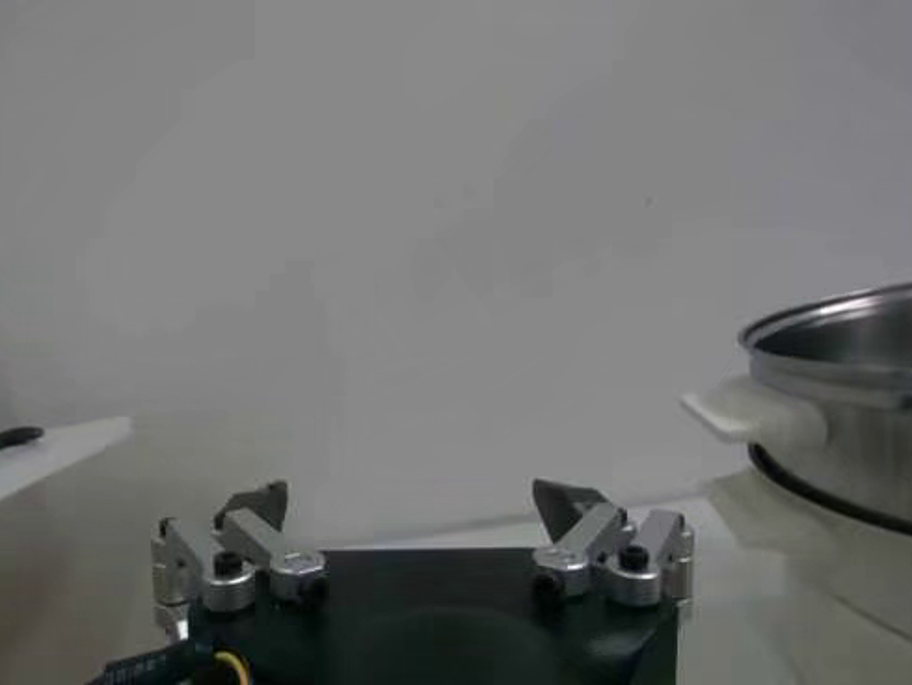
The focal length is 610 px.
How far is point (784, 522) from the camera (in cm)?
30.9
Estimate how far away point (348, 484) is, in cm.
71.4
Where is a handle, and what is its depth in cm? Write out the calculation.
Position in the image: (749, 412)
Endpoints: (682, 396), (827, 430)
Size in pixels = sqrt((827 - 682)^2 + (430 - 396)^2) = 149 px
Real size: about 8.3 cm
Depth = focal length * real size / size in pixels = 610 * 8.3 / 149 = 34.0 cm
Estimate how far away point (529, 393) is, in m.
0.67
